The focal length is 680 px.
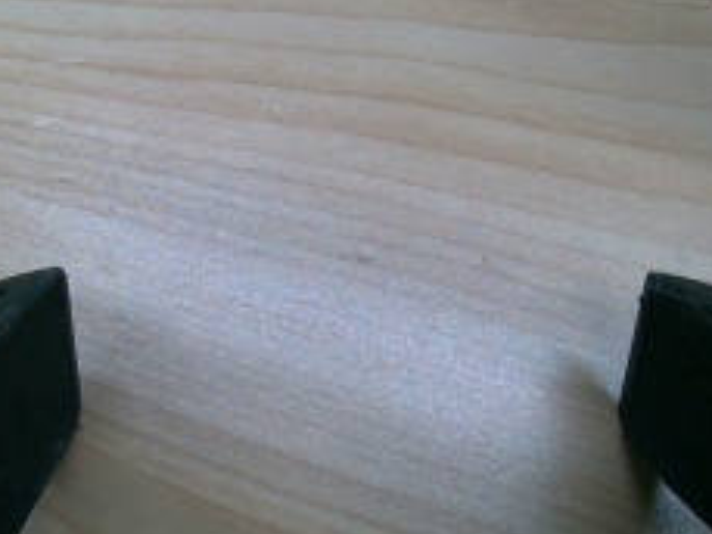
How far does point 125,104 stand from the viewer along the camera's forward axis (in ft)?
0.407

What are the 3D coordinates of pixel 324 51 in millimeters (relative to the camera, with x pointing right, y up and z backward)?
(-6, 43, -134)

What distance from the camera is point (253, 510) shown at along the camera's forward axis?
0.092 m

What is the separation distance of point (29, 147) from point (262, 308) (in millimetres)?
54

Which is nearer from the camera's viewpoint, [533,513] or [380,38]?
[533,513]

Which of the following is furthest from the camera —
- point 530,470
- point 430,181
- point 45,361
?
point 430,181

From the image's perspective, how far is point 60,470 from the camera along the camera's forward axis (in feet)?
0.303

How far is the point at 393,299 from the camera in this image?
0.360ft

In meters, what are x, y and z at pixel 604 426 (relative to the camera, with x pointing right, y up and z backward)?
(0.037, -0.024, -0.103)

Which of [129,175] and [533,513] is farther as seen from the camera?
[129,175]

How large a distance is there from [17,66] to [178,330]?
6.6cm

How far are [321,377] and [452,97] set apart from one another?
61mm

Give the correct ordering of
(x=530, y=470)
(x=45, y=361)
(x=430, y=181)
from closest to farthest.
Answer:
(x=45, y=361), (x=530, y=470), (x=430, y=181)

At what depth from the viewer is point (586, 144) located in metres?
0.128

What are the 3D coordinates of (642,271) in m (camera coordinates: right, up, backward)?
(0.047, -0.001, -0.116)

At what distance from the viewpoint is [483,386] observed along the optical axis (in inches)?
4.10

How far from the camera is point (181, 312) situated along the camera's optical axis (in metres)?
0.105

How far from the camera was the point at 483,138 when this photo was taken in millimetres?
127

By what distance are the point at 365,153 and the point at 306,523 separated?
0.064 meters

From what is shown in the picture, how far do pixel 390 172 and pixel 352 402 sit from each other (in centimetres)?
4.3

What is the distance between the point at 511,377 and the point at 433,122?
0.164 ft

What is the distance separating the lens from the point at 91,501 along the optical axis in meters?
0.090

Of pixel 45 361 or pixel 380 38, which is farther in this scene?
pixel 380 38
